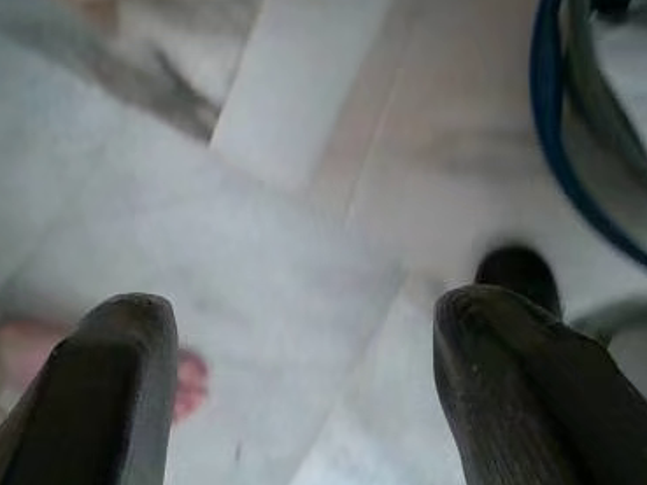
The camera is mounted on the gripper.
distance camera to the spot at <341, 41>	676 mm
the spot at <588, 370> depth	74 mm
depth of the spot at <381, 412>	647 mm
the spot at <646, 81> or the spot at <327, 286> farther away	the spot at <327, 286>
